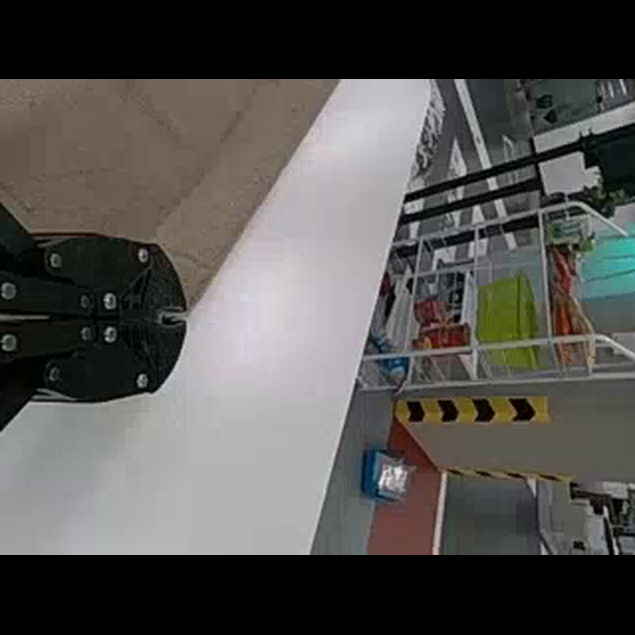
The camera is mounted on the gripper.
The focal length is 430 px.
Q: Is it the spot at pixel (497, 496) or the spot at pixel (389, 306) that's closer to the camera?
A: The spot at pixel (389, 306).
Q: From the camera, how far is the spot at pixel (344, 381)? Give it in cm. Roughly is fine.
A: About 55cm.
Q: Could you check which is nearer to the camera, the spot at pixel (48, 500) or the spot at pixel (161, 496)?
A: The spot at pixel (48, 500).
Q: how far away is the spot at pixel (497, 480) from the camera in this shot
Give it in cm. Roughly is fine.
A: About 418cm.
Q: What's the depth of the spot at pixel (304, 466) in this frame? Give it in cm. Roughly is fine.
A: About 46cm.
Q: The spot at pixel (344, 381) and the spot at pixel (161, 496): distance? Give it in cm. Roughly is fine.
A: About 28cm.
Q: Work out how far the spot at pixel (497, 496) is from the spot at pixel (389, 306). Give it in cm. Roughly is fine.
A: About 285cm.
